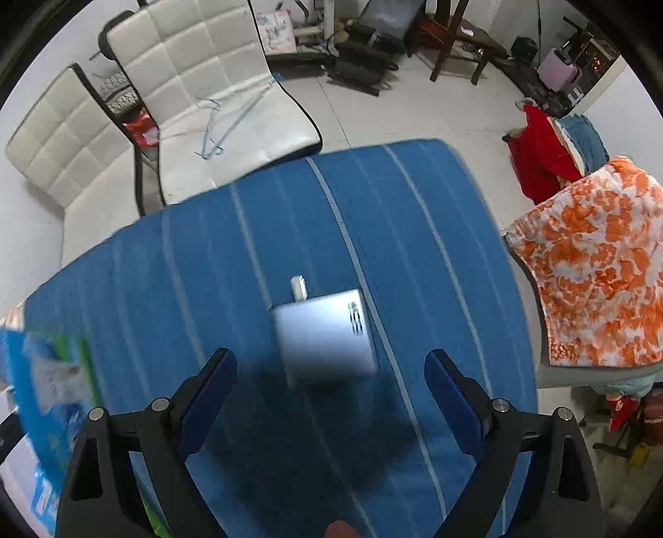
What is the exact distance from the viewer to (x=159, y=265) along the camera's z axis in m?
0.178

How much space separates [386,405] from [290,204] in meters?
0.165

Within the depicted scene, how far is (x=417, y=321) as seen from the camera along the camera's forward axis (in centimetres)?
17.5

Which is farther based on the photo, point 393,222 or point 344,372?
point 393,222

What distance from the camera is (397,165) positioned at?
0.638 feet

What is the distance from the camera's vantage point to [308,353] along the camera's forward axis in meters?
0.145

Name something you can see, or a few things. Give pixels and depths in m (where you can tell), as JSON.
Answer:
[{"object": "orange floral cloth", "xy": [592, 268]}, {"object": "blue striped cloth", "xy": [231, 264], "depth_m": 0.179}]

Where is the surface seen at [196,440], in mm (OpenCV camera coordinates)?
(-45, 54, 65)

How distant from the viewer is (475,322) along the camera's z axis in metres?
0.174

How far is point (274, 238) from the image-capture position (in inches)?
7.19

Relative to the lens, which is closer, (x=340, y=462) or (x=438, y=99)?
(x=340, y=462)

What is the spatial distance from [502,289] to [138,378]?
1.047ft

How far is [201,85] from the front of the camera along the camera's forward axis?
20.60 inches

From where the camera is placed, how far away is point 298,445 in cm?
15.9

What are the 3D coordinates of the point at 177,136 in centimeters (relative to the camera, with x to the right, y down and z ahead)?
(-43.8, -41.7, 55.2)

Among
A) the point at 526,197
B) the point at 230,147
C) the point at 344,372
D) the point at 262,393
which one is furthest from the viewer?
the point at 526,197

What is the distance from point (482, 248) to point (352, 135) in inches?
41.82

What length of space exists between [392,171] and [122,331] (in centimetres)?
27.3
